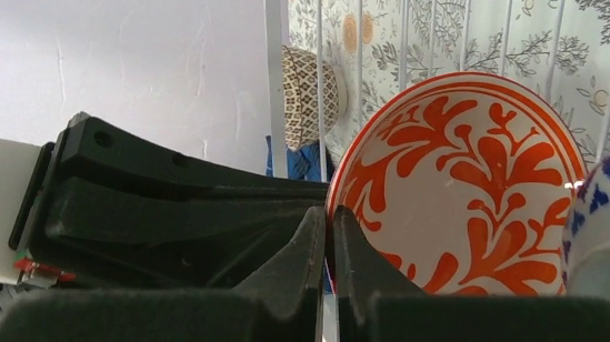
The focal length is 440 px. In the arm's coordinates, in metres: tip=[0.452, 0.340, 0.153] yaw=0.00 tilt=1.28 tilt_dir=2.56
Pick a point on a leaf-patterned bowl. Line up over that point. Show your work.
Leaf-patterned bowl: pixel (455, 179)
Spot straight below the gripper: (565, 181)
Error right in the image: about -0.029 m
Error up in the image: about -0.005 m
Image right, in the arm's axes = (cos(yaw), sin(yaw)) = (cos(0.00), sin(0.00)) = (1.000, 0.000)
Image up, in the arm's axes = (-sin(yaw), cos(yaw)) = (0.000, 1.000)
Move = error right * image right + error up * image up = -0.029 * (1.000, 0.000) + (-0.005) * (0.000, 1.000) = (-0.029, -0.005) m
Goal = tip + move = (0.452, 0.340) + (-0.029, -0.005) = (0.423, 0.335) m
Distance to move = sqrt((-0.029)^2 + (-0.005)^2) = 0.029 m
Already lined up (within 0.02 m)? 0.029 >= 0.02, so no
